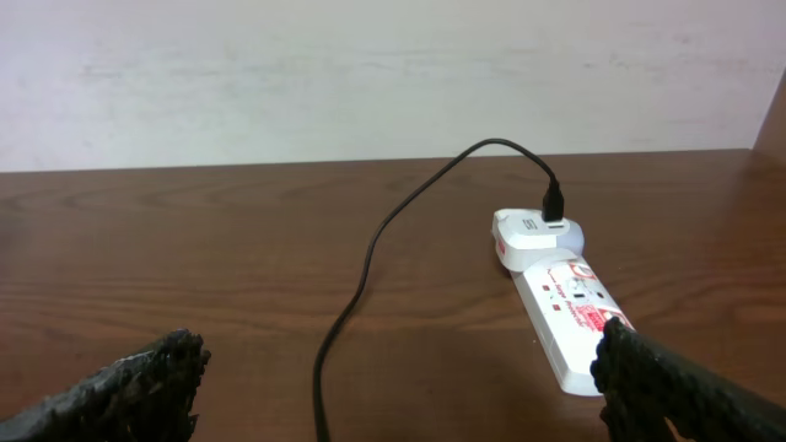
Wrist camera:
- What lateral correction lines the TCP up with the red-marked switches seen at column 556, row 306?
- right 12.7 cm
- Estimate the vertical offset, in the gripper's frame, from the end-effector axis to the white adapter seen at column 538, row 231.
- down 7.5 cm
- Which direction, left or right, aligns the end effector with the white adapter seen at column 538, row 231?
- right
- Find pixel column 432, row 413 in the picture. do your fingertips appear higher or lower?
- higher
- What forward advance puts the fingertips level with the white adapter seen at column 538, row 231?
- 22.5 cm
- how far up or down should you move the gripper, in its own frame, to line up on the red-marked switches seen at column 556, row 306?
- down 11.5 cm
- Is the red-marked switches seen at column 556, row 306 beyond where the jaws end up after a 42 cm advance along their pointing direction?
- nope
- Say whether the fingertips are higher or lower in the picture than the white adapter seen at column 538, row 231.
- lower
